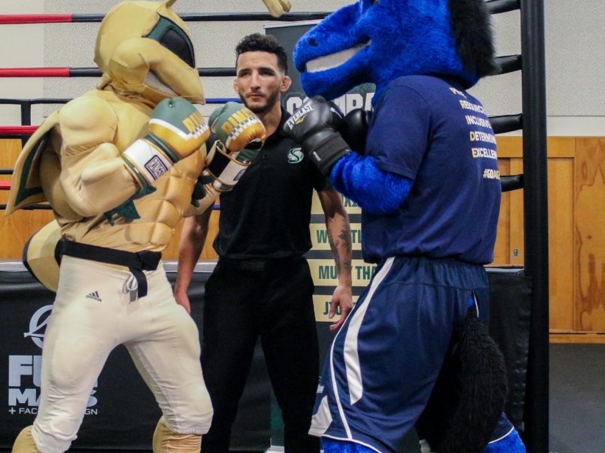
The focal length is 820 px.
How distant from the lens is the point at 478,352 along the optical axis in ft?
6.90

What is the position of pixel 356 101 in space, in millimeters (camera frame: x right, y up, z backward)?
(234, 547, -3578)

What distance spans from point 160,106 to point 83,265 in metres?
0.48

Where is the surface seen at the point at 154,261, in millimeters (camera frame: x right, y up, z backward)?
(-418, -100, -2305)

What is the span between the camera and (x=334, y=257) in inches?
127

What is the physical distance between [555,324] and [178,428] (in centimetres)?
709

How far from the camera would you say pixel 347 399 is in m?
2.10

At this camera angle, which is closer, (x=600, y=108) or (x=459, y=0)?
(x=459, y=0)

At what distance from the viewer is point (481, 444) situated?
2099mm

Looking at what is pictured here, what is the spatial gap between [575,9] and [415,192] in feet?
24.2

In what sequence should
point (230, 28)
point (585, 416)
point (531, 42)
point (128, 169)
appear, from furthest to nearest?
point (230, 28), point (585, 416), point (531, 42), point (128, 169)

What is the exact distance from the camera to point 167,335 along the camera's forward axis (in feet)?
7.51

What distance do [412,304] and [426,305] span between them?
0.12ft

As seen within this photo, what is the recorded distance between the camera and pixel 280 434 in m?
3.60

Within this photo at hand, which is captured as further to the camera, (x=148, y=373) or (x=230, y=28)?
(x=230, y=28)

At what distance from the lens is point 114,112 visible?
223 centimetres

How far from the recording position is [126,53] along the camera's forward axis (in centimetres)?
221

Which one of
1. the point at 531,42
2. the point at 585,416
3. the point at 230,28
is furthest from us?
the point at 230,28

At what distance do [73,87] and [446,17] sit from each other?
6777 mm

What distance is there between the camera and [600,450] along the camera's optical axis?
402 centimetres

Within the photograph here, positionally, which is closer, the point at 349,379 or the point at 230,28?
the point at 349,379

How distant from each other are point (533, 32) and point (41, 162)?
7.63 feet

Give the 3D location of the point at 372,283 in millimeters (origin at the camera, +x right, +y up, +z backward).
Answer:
(185, -150, -2187)
